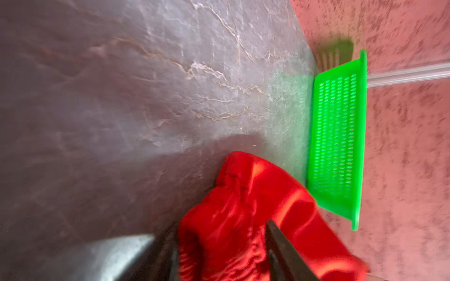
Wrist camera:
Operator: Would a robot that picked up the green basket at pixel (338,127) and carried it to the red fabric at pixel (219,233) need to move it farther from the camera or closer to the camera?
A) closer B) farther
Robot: A)
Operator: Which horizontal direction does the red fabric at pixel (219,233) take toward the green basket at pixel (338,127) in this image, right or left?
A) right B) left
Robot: A)
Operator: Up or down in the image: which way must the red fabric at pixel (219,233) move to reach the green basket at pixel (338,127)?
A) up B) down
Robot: A)
